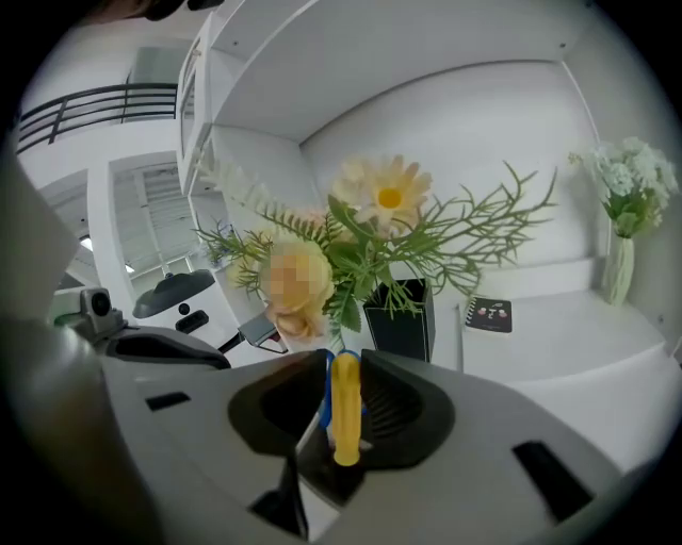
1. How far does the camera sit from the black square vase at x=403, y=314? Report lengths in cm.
The black square vase at x=403, y=314 appears at a camera distance of 19.7 cm.
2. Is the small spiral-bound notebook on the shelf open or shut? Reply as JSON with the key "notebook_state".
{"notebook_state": "shut"}
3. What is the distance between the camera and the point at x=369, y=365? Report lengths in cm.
The point at x=369, y=365 has a depth from the camera of 9.1 cm.
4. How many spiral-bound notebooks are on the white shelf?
There is one spiral-bound notebook on the white shelf.
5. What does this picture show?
A fisheye view from a gripper shows artificial-looking flowers in front of a black vase, with white shelving, a small notebook and a second vase of white flowers behind.
